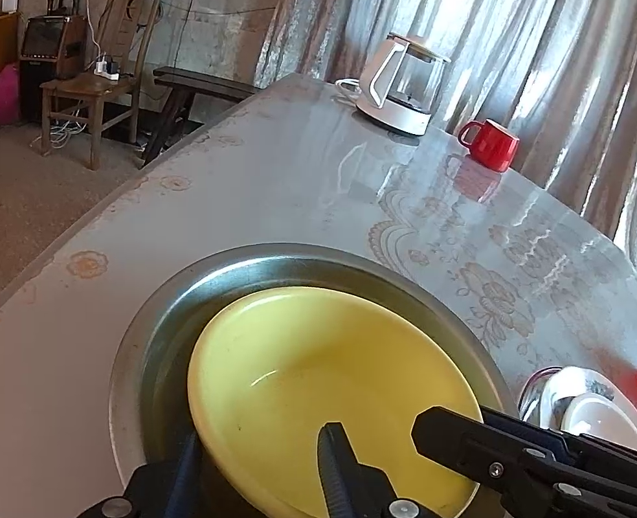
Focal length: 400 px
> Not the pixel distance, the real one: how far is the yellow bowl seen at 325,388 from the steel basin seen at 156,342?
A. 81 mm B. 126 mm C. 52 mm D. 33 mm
A
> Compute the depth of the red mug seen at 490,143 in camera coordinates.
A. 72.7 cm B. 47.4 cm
A
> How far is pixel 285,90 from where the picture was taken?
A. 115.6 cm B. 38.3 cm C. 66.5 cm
C
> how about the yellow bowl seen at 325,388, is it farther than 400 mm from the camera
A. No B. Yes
A
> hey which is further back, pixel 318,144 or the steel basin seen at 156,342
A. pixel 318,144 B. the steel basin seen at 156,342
A
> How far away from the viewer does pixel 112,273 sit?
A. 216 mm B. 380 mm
A
